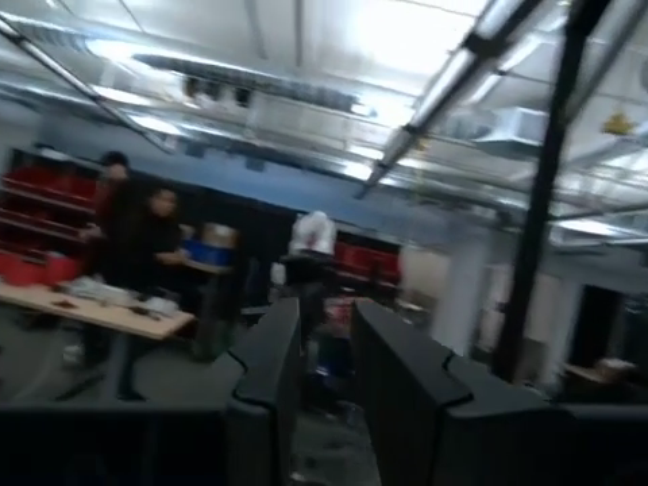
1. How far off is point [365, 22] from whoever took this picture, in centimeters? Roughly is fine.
About 292 cm.
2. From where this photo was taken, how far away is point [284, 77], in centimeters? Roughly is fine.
About 360 cm.
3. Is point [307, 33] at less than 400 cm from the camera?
Yes.
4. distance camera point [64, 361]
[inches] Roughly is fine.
About 134 in.
